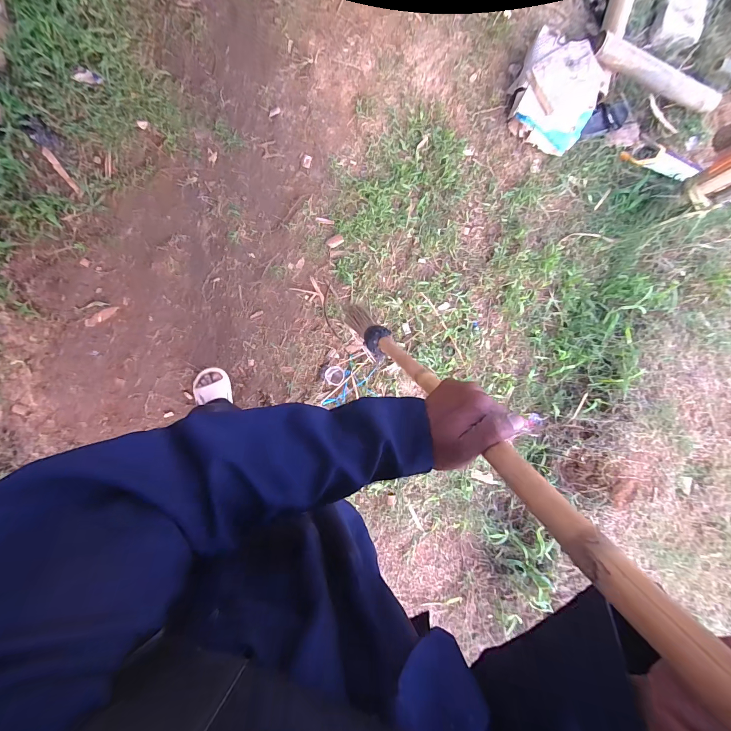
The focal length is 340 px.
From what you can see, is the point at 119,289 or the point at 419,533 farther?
the point at 419,533

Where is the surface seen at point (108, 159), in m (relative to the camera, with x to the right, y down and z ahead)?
(-0.794, -0.637, 1.056)

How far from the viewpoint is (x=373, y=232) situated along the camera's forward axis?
4.130 ft

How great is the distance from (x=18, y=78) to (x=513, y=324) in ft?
5.718

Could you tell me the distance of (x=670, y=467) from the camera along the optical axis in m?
1.276

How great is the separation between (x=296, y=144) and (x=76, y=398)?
1.118 m

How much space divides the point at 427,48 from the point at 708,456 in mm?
1871

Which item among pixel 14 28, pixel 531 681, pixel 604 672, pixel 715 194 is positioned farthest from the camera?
pixel 715 194

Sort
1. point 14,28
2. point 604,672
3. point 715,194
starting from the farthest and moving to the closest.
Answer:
point 715,194, point 14,28, point 604,672

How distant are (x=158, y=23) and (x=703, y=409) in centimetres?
228.4

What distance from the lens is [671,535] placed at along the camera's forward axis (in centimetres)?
127.8

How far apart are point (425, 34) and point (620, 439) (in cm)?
165.4

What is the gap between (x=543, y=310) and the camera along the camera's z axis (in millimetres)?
1387

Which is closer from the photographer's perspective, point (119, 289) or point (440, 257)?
point (119, 289)

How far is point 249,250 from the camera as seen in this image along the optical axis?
1196 millimetres

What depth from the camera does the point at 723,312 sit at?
4.688 feet

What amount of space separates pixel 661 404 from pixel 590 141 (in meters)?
1.076

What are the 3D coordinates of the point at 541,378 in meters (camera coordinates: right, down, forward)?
(0.710, 0.052, 1.371)

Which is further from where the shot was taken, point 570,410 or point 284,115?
point 570,410

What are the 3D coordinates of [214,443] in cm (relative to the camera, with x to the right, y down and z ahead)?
(-12.5, 6.5, 28.2)

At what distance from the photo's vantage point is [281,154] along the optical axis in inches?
46.75

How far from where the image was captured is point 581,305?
137.8 cm

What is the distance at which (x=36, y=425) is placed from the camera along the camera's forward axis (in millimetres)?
1073
